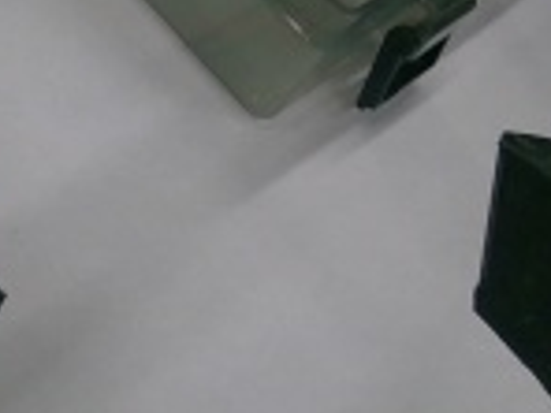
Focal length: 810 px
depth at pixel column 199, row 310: 0.158m
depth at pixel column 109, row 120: 0.168m
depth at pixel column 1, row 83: 0.161m
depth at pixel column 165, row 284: 0.157m
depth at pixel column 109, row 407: 0.143m
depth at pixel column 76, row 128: 0.164m
